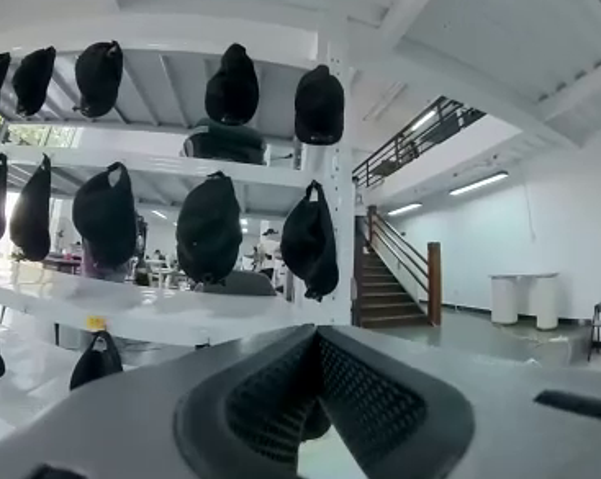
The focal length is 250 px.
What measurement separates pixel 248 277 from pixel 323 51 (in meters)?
1.352

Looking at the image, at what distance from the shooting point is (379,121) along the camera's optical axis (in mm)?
4567

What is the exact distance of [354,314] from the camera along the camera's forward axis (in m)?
3.001

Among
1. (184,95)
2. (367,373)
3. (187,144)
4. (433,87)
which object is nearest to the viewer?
(367,373)

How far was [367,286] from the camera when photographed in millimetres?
3751

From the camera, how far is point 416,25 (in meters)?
1.264

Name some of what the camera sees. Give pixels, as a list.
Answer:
- rack (159, 299)

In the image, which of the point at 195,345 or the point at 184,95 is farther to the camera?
the point at 184,95

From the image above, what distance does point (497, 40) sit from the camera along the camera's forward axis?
3.916 feet

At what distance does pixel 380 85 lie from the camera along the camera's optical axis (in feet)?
12.241

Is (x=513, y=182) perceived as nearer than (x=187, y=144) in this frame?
No

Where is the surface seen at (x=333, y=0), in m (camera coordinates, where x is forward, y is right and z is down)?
(1.171, 0.208, -1.568)

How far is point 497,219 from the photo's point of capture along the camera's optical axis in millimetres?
3450

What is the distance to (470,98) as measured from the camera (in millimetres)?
1642

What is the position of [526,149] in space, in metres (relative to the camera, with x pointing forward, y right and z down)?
(2.644, 3.303, -1.212)

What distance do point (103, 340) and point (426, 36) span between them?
7.911ft

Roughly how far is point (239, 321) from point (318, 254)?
0.299m

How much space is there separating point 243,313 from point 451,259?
4.755 meters
